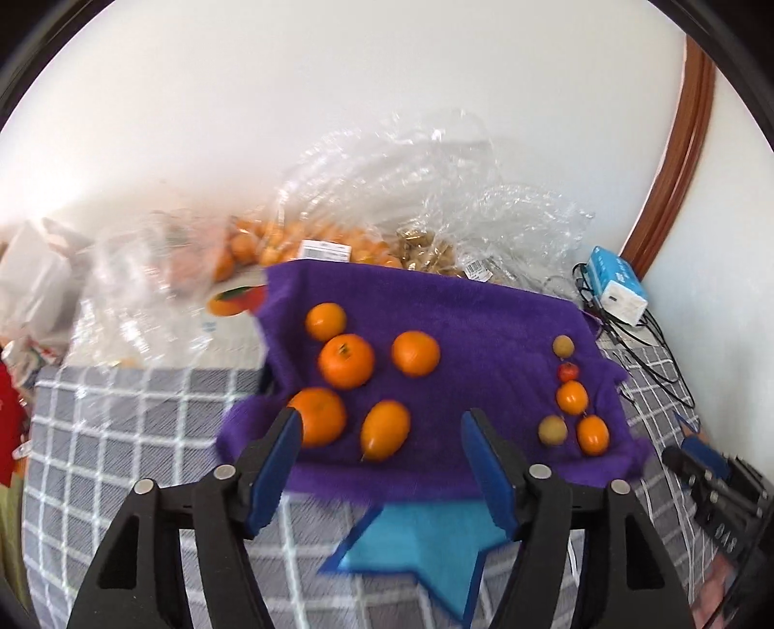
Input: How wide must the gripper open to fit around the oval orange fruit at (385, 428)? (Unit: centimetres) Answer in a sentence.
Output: In reality, the oval orange fruit at (385, 428) is 3.2 cm wide.
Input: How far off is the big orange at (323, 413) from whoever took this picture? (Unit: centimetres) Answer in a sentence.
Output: In this image, the depth of the big orange at (323, 413) is roughly 18.6 cm.
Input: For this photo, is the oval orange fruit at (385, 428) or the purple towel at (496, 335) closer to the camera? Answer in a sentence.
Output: Of the oval orange fruit at (385, 428) and the purple towel at (496, 335), the lower depth value goes to the oval orange fruit.
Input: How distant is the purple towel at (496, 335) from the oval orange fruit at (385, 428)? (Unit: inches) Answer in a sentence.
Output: The purple towel at (496, 335) lies at a distance from the oval orange fruit at (385, 428) of about 6.9 in.
